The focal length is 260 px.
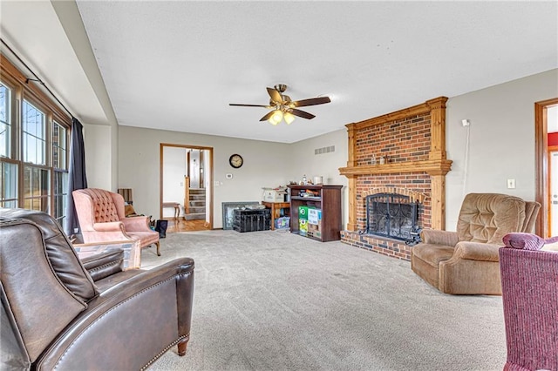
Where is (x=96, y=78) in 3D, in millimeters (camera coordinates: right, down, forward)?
(-1881, -1100, 2705)

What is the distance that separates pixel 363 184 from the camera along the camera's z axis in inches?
199

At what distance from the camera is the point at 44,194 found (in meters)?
2.94

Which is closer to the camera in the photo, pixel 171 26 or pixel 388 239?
pixel 171 26

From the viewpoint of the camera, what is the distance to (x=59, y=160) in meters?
3.46

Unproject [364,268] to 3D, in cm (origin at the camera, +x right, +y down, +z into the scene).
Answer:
(111, 108, 340)

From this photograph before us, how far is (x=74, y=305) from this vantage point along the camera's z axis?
0.97 m

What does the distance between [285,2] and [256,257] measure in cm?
318

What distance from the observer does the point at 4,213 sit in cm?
88

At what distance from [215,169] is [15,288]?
5671 mm

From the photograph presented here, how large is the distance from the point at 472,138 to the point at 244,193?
486 centimetres

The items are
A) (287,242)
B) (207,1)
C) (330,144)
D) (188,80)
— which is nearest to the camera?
(207,1)

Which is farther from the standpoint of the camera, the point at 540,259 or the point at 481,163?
the point at 481,163

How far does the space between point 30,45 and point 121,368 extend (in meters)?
2.20

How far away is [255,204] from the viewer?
6.79m

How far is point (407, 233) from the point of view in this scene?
4324mm

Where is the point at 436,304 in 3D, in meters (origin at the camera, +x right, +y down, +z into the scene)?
(1.42, 1.07, 2.36)

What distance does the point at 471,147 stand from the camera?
11.2ft

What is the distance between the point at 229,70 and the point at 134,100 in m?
1.85

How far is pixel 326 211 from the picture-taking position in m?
5.19

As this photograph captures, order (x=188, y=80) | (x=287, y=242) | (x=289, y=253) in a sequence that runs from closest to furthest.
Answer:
(x=188, y=80), (x=289, y=253), (x=287, y=242)

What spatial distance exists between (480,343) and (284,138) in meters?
5.49
